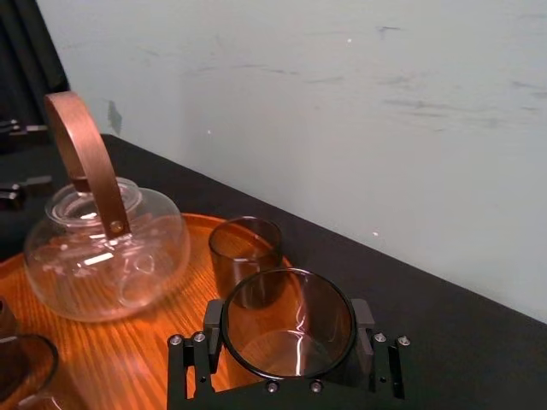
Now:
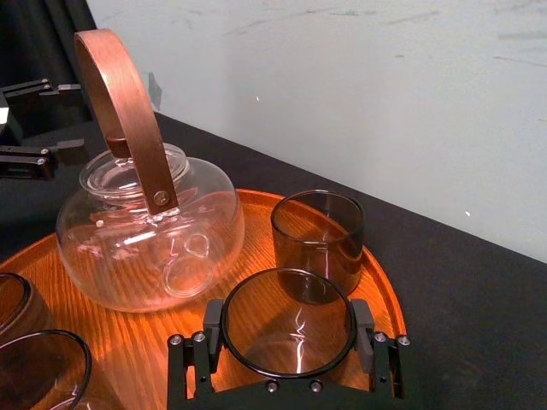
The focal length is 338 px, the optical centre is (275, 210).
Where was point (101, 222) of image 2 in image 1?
[65, 246]
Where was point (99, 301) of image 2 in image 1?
[60, 312]
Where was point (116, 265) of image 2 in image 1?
[76, 282]
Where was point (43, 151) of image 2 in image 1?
[14, 187]
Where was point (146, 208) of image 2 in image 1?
[104, 234]
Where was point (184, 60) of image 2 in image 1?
[142, 92]
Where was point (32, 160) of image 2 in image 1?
[3, 194]
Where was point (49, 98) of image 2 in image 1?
[18, 137]
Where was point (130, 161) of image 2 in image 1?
[90, 194]
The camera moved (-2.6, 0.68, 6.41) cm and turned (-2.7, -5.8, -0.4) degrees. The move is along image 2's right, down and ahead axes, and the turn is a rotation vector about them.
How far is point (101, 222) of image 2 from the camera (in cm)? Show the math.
In image 1: (65, 246)
Lens distortion: small
Corrected for the turn = (65, 246) rotated by (2.7, 5.8, 0.4) degrees = (110, 227)
Shift in x = 110 − 101 = 9 px, too small to triangulate
Depth ≈ 22.9 cm
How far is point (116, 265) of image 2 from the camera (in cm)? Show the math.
In image 1: (76, 282)
Lens distortion: small
Corrected for the turn = (76, 282) rotated by (2.7, 5.8, 0.4) degrees = (121, 261)
Shift in x = 121 − 116 = 5 px, too small to triangulate
Depth ≈ 22.6 cm
